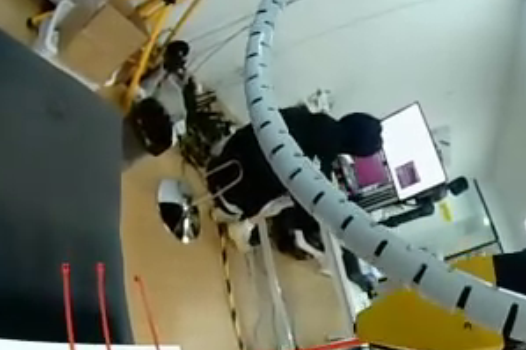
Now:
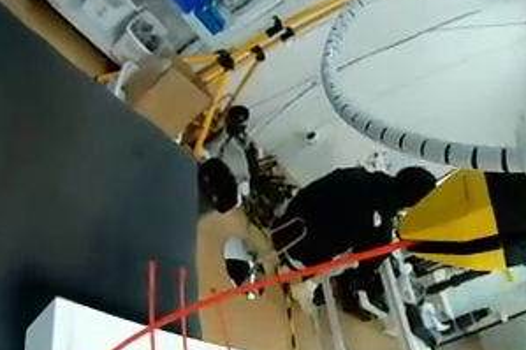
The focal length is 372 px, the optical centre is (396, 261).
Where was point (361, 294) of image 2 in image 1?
[297, 233]
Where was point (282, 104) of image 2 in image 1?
[225, 38]
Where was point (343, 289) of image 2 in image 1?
[279, 228]
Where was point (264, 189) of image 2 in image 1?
[202, 125]
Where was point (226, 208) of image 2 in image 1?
[159, 150]
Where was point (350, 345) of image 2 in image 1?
[285, 285]
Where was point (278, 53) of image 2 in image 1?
out of view
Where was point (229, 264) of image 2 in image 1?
[163, 208]
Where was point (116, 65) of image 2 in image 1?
[52, 4]
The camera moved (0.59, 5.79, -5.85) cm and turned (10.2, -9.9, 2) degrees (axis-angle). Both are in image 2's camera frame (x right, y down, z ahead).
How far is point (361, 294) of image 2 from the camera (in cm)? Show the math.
Match in image 1: (297, 233)
Lens distortion: small
With the camera's turn undone = (297, 233) rotated by (-10.2, 9.9, -2) degrees = (364, 302)
Disparity in y = 302 - 294 = 8 px, too small to triangulate
Estimated depth ≈ 317.4 cm
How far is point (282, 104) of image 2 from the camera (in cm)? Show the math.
Match in image 1: (225, 38)
Lens distortion: too large to triangulate
Estimated depth ≈ 244.0 cm
